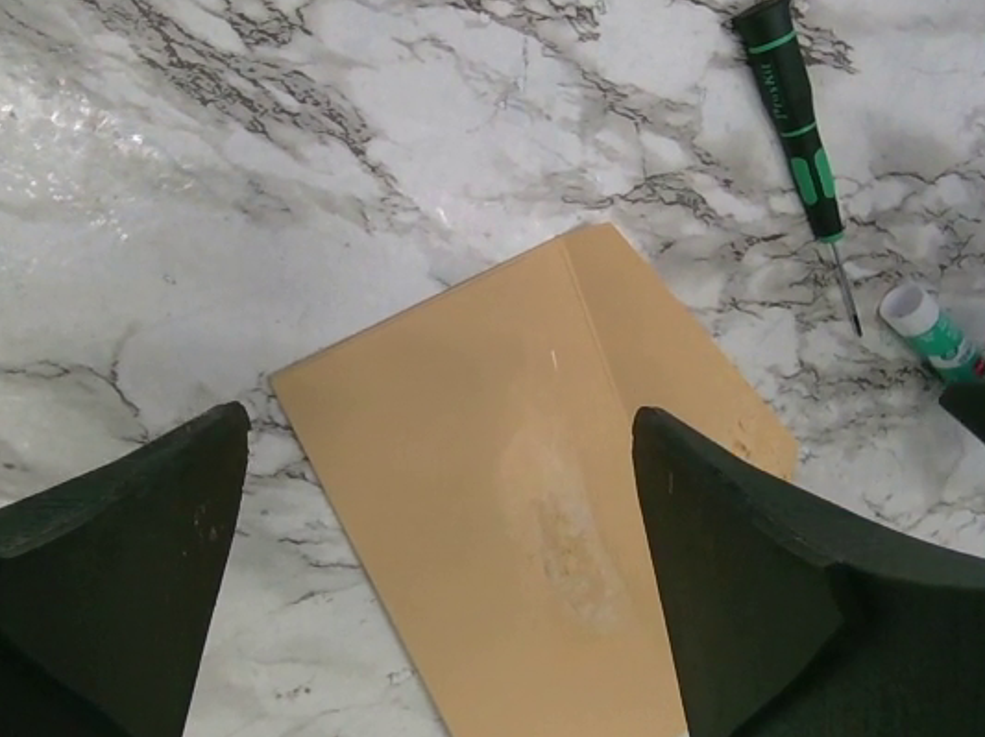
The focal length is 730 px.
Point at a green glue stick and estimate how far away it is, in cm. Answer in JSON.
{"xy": [912, 309], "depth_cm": 31.3}
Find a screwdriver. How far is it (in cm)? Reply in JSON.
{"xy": [767, 32], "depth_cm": 25.9}
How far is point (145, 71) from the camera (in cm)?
19.9
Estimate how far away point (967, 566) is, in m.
0.070
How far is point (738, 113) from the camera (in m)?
0.277
